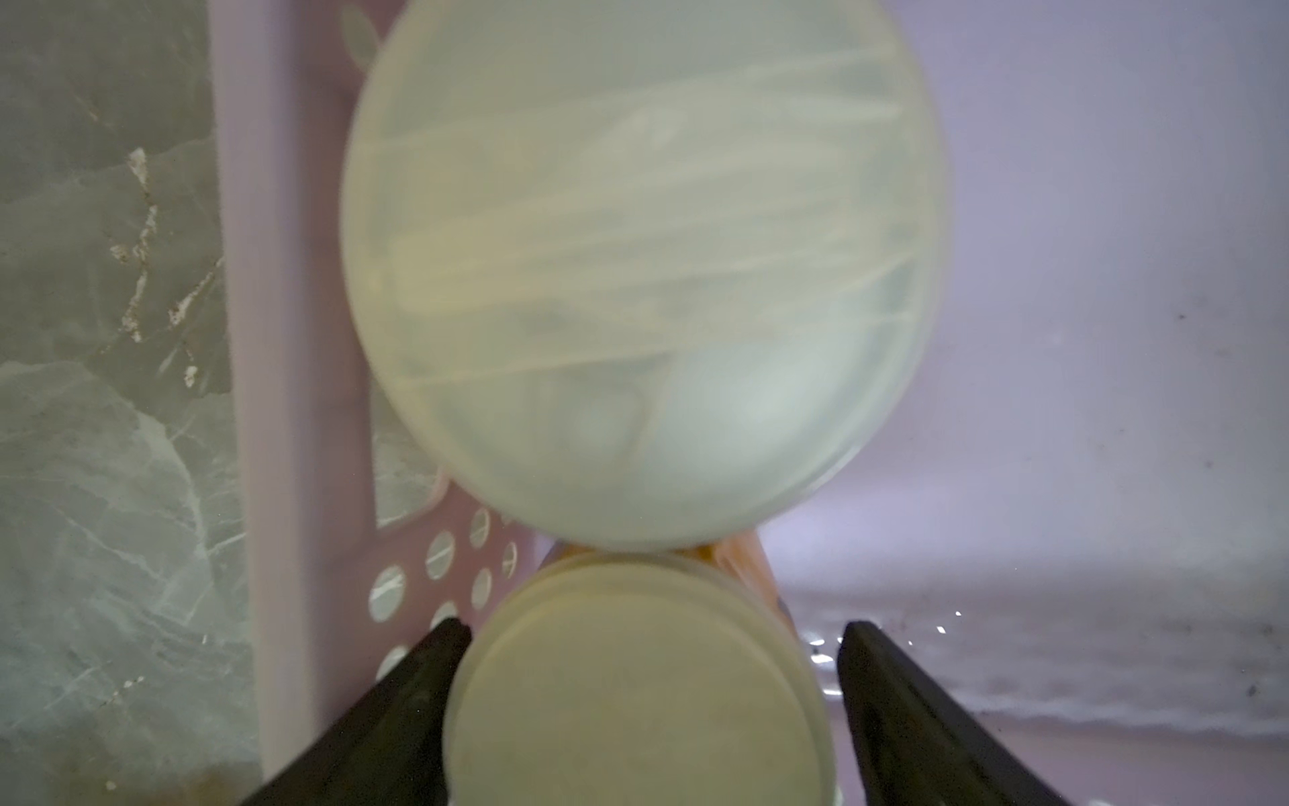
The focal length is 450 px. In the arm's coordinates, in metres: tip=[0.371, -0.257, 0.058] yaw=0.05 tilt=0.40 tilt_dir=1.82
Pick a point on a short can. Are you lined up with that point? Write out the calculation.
Short can: at (637, 698)
Spot straight below the gripper: (648, 645)
Offset right in the image ≈ 0.000 m
Offset up in the image ≈ 0.009 m (as if seen from straight overhead; perspective puts the point's pixel below the landing spot)
Image right, in the arm's axes = (cos(yaw), sin(yaw)) = (cos(0.05), sin(0.05)) = (0.999, 0.050)
Image up, in the arm's axes = (-sin(yaw), cos(yaw)) = (-0.050, 0.999)
Move = offset right × image right + offset up × image up = 0.000 × (0.999, 0.050) + 0.009 × (-0.050, 0.999) = (0.000, 0.009) m
New position = tip + move = (0.371, -0.257) + (0.000, 0.009) = (0.371, -0.248) m
Distance to move = √(0.000² + 0.009²) = 0.009 m
Lined up (within 0.02 m)? 0.009 < 0.02, so yes
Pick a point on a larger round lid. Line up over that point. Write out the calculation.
Larger round lid: at (641, 273)
Spot straight below the gripper: (648, 645)
Offset right in the image ≈ 0.002 m
Offset up in the image ≈ 0.067 m
Image right, in the arm's axes = (cos(yaw), sin(yaw)) = (cos(0.05), sin(0.05)) = (0.999, 0.050)
Image up, in the arm's axes = (-sin(yaw), cos(yaw)) = (-0.050, 0.999)
Move = offset right × image right + offset up × image up = 0.002 × (0.999, 0.050) + 0.067 × (-0.050, 0.999) = (-0.001, 0.067) m
New position = tip + move = (0.371, -0.257) + (-0.001, 0.067) = (0.370, -0.190) m
Distance to move = √((-0.001)² + 0.067²) = 0.067 m
Lined up before moving (within 0.02 m)? 0.067 ≥ 0.02, so no
